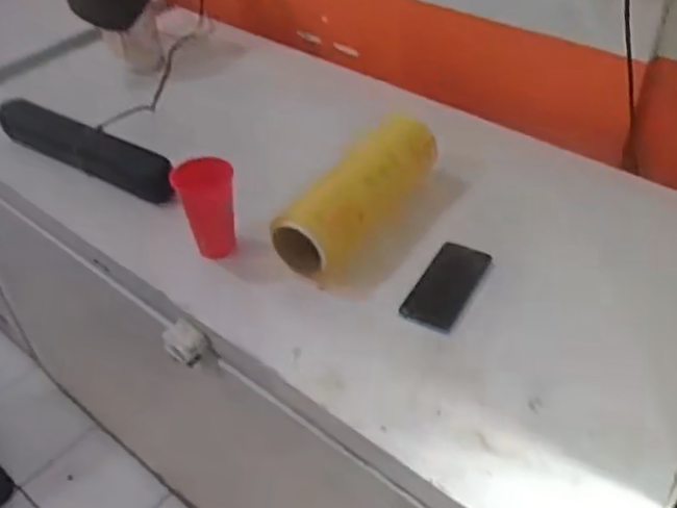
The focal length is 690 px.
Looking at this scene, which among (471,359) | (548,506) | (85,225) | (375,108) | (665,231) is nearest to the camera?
(548,506)

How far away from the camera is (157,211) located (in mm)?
1060

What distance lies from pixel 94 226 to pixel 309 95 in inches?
16.00

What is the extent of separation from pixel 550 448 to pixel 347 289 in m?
0.320

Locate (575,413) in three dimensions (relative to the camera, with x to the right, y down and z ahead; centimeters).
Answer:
(27.1, 18.3, 79.4)

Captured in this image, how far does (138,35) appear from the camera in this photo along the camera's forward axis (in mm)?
1343

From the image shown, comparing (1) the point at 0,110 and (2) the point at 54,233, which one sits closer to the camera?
(2) the point at 54,233

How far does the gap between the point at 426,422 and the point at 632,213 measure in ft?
1.400

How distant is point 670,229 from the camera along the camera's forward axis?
0.953 m

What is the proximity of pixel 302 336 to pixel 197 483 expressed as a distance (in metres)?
0.786

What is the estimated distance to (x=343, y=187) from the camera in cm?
94.7

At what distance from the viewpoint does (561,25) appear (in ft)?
3.703

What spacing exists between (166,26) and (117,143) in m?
0.373

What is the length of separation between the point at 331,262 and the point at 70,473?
0.997 m

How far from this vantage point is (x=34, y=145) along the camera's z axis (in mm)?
1165

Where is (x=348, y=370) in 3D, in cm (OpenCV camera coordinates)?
(1.2, 14.3, 85.3)

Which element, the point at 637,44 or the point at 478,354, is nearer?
the point at 478,354

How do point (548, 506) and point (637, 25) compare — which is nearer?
point (548, 506)

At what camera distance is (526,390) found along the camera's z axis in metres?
0.817

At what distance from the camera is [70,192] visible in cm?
111.2

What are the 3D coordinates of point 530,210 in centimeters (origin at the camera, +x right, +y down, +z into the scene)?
(26.9, -6.0, 97.2)

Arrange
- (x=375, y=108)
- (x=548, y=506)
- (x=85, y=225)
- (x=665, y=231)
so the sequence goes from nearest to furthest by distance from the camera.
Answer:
(x=548, y=506)
(x=665, y=231)
(x=85, y=225)
(x=375, y=108)

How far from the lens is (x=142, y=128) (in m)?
1.186
